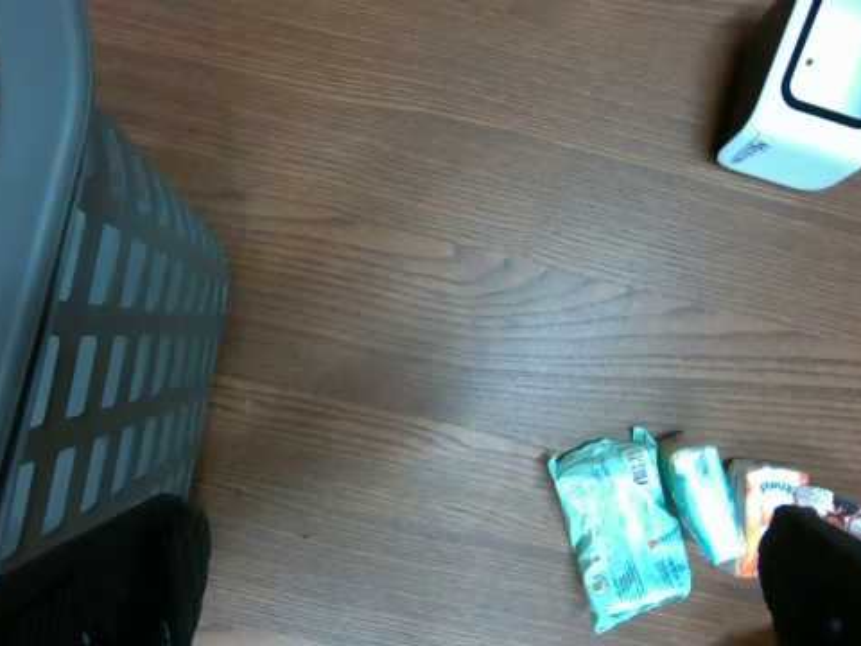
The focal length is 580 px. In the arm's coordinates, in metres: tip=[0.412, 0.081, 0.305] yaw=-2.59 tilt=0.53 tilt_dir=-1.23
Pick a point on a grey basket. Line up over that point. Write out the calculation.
Grey basket: at (106, 415)
Going straight down, the gripper lands at: (423, 399)
Gap right in the image ≈ -0.117 m
Gap up in the image ≈ 0.007 m, after correcting for the viewing angle (in raw pixels, the point is below the landing spot)
Image right, in the arm's axes = (cos(yaw), sin(yaw)) = (cos(-2.59), sin(-2.59)) = (-0.852, -0.524)
Image up, in the arm's axes = (-sin(yaw), cos(yaw)) = (0.524, -0.852)
Move = gap right × image right + gap up × image up = -0.117 × (-0.852, -0.524) + 0.007 × (0.524, -0.852) = (0.103, 0.055) m
New position = tip + move = (0.412, 0.081) + (0.103, 0.055) = (0.515, 0.136) m
Distance to move = √(0.103² + 0.055²) = 0.117 m
Lined up to begin with (within 0.02 m)? 0.117 ≥ 0.02, so no
